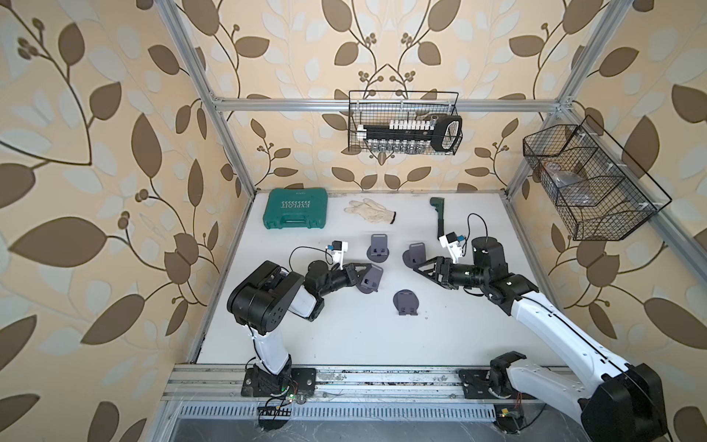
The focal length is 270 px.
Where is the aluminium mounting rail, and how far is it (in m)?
(201, 383), 0.769 m
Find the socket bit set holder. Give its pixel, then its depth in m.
(438, 133), 0.845 m
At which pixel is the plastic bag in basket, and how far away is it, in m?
(573, 188), 0.710 m
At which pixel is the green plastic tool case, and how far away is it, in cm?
(285, 207), 111.3 cm
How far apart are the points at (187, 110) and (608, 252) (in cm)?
132.8
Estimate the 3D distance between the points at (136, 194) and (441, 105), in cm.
90.9
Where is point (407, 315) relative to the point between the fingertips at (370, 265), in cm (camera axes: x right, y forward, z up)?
11.7, -3.0, -15.3
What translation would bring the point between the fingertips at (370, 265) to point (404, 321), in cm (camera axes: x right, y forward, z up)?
10.9, -2.5, -17.4
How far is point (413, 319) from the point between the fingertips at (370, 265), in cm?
22.0
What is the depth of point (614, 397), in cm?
38.3
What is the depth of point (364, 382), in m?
0.769
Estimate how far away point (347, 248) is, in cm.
85.3
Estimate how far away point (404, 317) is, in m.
0.868
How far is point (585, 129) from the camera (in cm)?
81.8
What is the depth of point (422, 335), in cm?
90.8
